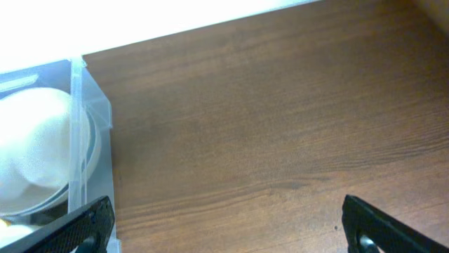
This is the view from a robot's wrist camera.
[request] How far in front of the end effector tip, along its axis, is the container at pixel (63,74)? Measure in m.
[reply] 0.327 m or so.
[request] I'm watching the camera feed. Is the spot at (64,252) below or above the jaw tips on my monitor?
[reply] The spot at (64,252) appears below the jaw tips in the shot.
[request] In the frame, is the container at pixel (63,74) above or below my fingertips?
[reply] In the frame, the container at pixel (63,74) is above the fingertips.
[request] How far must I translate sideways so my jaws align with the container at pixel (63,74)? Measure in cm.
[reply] Maybe 28.4 cm to the left.
